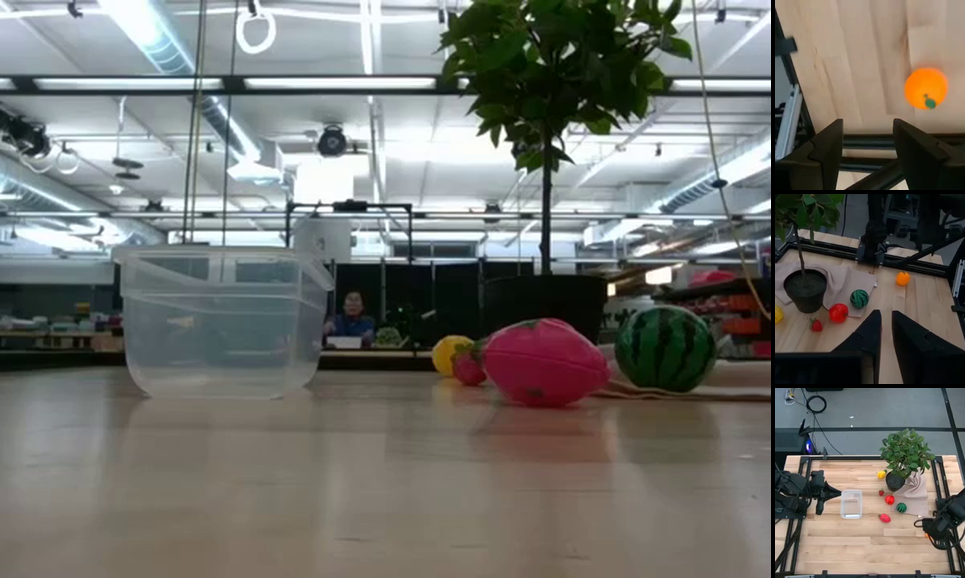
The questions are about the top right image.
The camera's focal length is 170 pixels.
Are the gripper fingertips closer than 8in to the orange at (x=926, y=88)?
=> Yes
